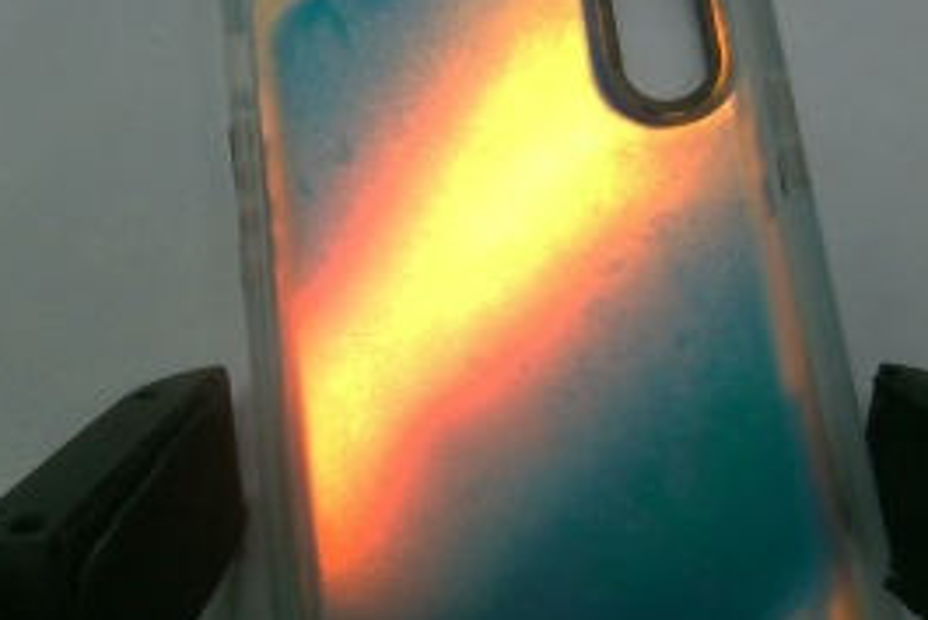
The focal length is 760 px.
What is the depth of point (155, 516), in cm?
6.8
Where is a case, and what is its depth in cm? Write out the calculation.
Location: (555, 411)
Edges: (255, 380), (842, 338)
Size in pixels = sqrt((842 - 255)**2 + (380 - 338)**2) = 589 px
True size ~ 7.0 cm
Distance from the camera = focal length * true size / size in pixels = 760 * 7.0 / 589 = 9.0 cm
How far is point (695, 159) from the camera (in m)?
0.094
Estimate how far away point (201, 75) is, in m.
0.113
